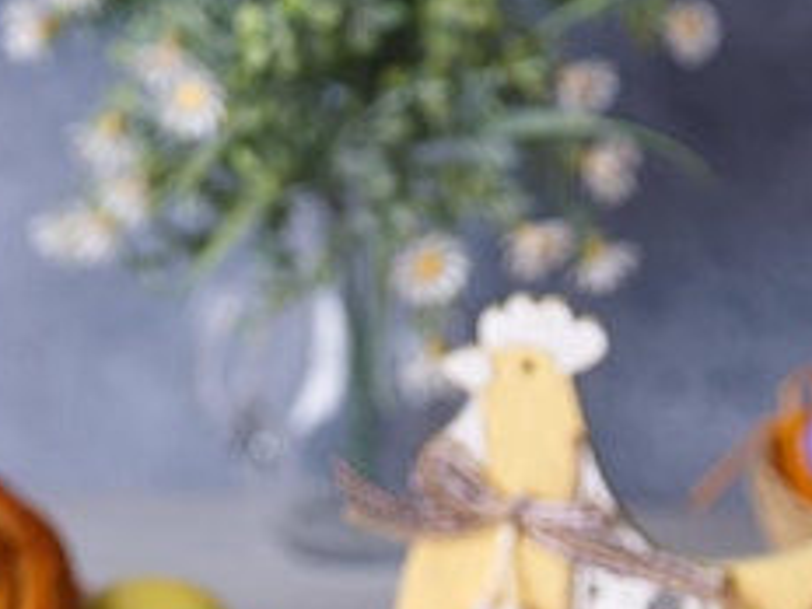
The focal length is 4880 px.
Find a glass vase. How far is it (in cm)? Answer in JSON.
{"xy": [316, 386], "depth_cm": 151.8}
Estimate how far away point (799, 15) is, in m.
1.578
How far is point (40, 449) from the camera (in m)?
1.642
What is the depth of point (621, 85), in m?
1.590
